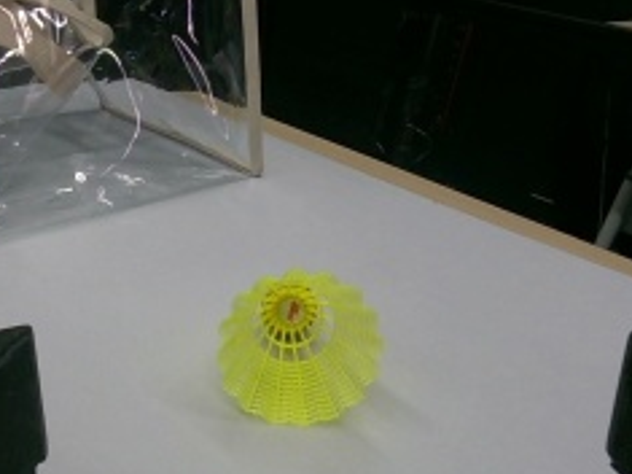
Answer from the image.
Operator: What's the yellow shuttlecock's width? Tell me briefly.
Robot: Approximately 6.3cm.
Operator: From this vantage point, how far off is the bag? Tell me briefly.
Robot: 42.6cm, roughly.
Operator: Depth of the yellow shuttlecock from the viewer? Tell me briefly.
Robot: Somewhere near 27.2cm.
